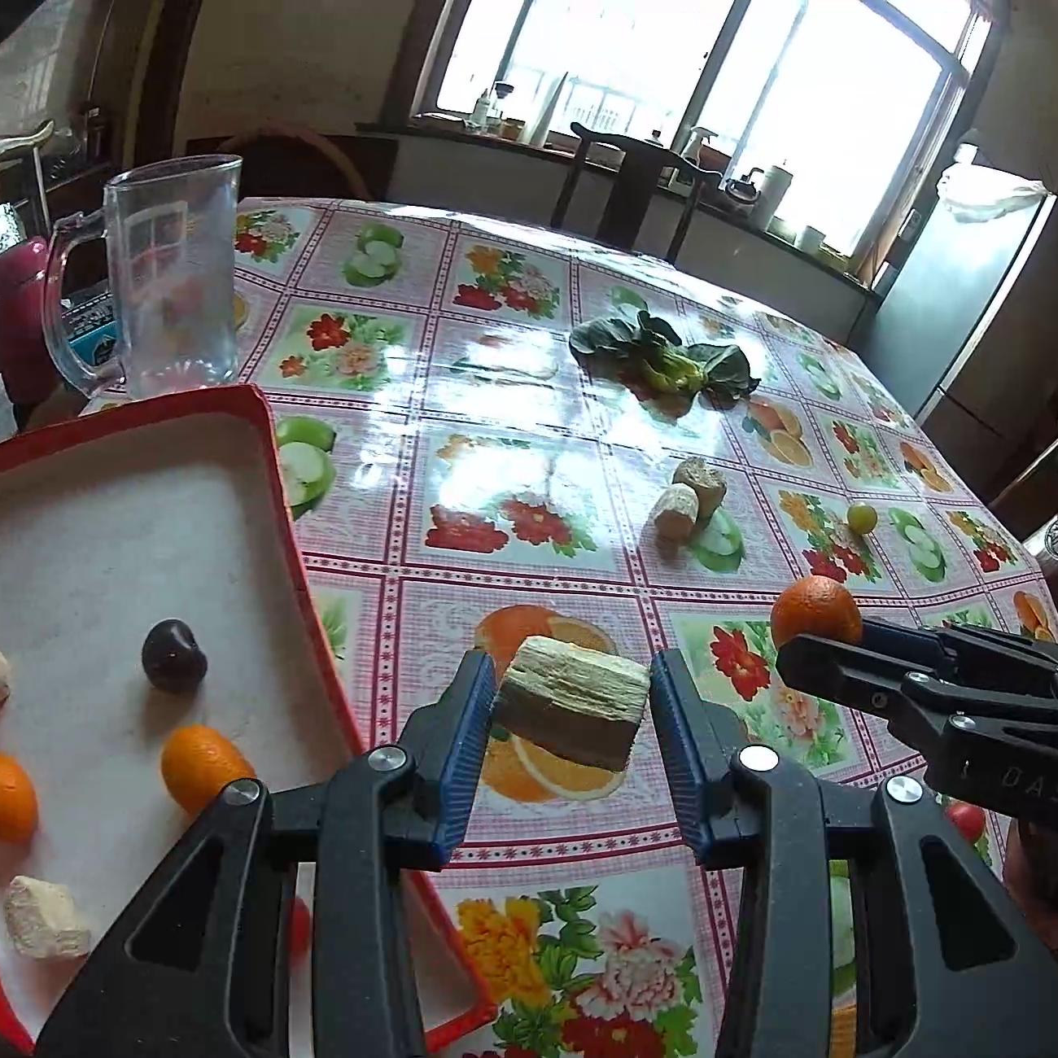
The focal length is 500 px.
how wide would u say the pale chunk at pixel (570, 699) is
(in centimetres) That'd be about 3.1 cm.
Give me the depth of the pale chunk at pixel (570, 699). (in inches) Roughly 4.1 in from the viewpoint.
